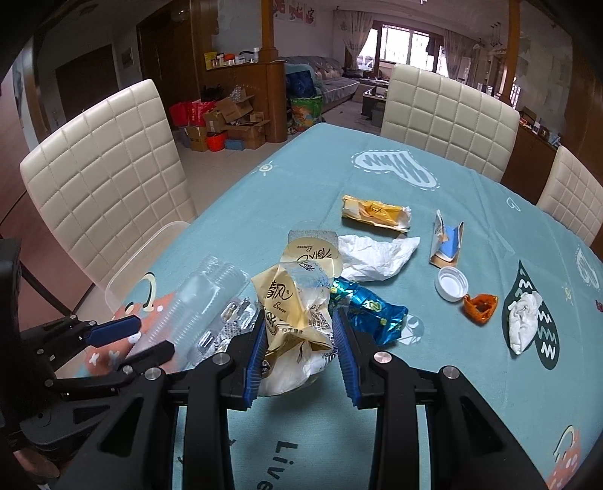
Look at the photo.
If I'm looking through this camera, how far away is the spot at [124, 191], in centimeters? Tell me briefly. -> 42.4 centimetres or so.
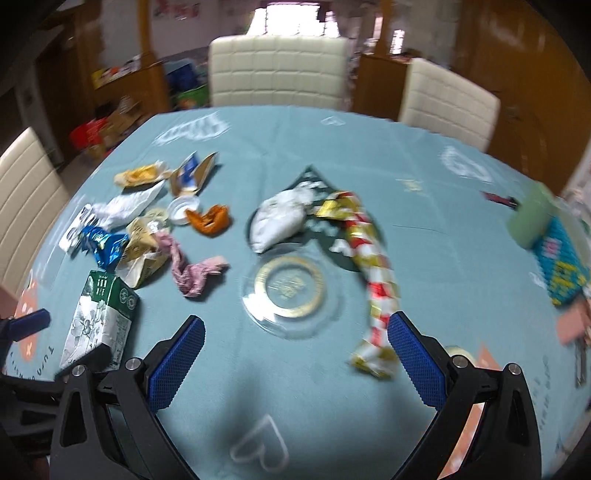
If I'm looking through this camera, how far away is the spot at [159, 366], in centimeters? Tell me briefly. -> 6.6 centimetres or so.
